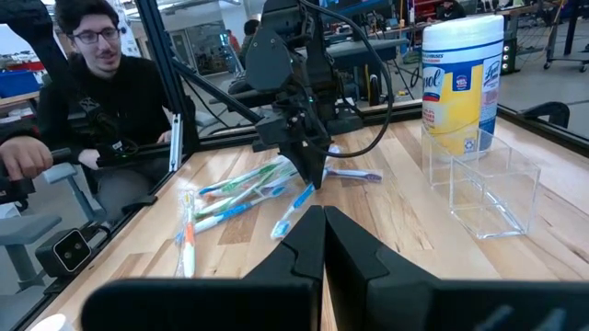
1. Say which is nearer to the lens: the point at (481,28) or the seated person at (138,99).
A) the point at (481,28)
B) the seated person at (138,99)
A)
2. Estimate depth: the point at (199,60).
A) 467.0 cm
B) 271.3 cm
A)
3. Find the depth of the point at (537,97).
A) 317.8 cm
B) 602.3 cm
A)
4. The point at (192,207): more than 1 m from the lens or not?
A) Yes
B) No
B)
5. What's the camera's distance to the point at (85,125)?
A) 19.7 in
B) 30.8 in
B)
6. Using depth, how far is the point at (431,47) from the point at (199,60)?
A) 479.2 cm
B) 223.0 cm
A)
